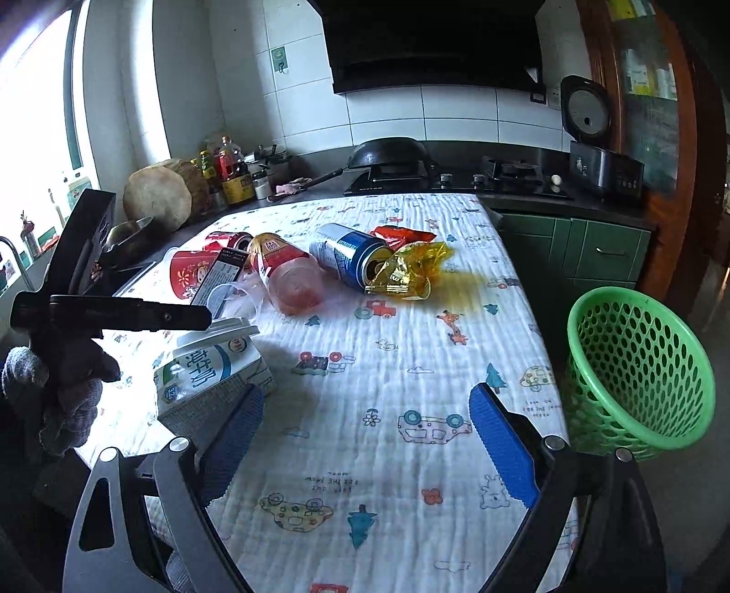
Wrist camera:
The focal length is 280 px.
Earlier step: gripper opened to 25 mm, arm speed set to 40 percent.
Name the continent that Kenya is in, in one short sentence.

Kenya is in Africa.

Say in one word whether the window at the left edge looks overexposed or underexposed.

Overexposed

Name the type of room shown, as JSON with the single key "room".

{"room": "kitchen"}

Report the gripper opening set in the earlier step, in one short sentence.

The gripper was opened to 25 mm.

Which of the wok seen at (388, 153) and the milk carton seen at (205, 374) is at the greater distance from the camera?

wok

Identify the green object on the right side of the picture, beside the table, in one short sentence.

It is a plastic basket with holes in its sides.

